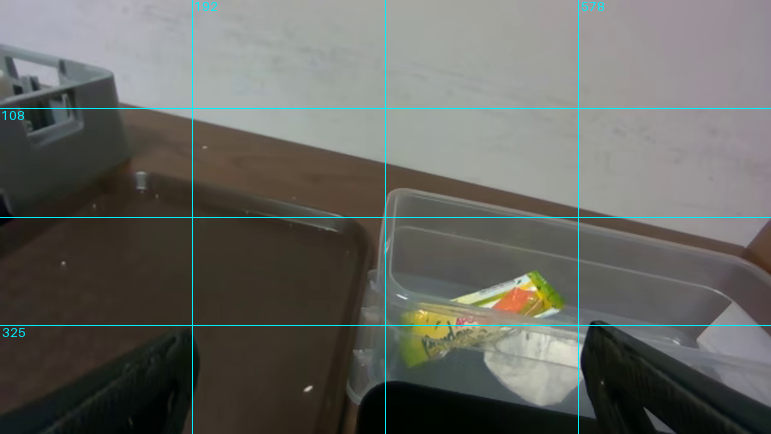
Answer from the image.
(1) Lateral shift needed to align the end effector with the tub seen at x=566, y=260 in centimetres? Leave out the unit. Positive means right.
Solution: 16.2
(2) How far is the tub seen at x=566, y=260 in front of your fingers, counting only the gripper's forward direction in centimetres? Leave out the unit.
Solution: 22.6
